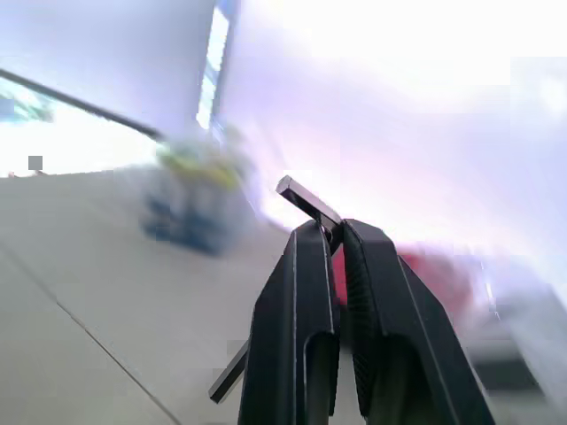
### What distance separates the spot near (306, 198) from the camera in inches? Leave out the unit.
4

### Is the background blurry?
Yes, it's very blurry.

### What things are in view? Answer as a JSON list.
["black gripper fingers", "thin grey rod", "blurry blue, white and yellow object", "blurry red object", "pale surface with a dark line"]

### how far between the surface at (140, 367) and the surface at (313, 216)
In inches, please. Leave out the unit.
11

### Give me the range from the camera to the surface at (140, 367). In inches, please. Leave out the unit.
12

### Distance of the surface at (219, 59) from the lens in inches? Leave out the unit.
33

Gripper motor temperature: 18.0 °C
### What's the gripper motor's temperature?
The gripper motor is at 18.0 °C.

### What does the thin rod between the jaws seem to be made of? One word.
Metal

